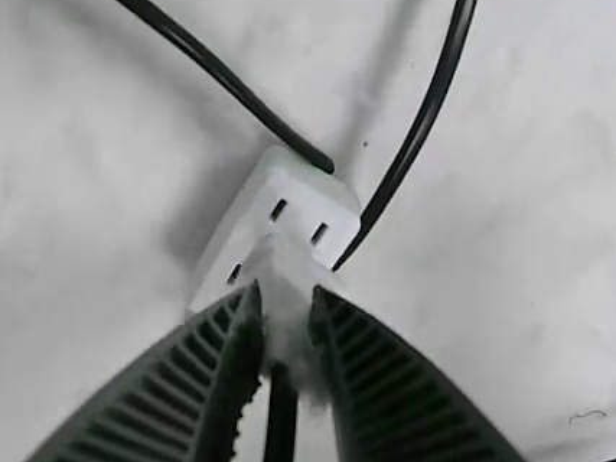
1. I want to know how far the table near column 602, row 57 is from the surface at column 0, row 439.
Estimated: 21.5 cm.
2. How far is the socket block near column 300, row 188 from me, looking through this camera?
Maybe 16.9 cm.
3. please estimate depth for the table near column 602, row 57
About 15.9 cm from the camera.
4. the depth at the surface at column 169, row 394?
Roughly 9.8 cm from the viewpoint.
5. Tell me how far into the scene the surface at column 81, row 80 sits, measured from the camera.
Approximately 16.7 cm.
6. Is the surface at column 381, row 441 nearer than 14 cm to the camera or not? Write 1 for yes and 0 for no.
1
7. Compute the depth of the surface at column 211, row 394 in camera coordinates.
The depth is 10.1 cm.
